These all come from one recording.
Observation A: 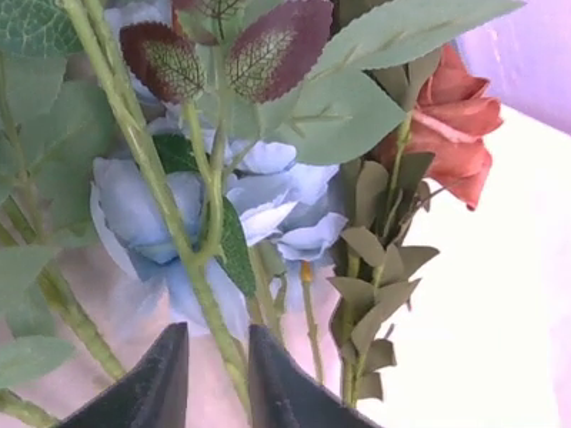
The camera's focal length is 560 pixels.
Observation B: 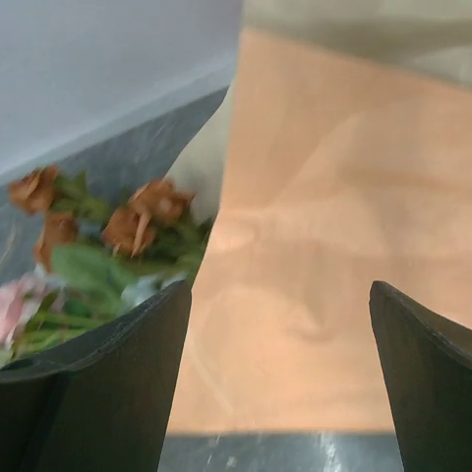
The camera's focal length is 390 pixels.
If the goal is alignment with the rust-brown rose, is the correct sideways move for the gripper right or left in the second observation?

Left

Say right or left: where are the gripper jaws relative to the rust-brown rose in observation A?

Left

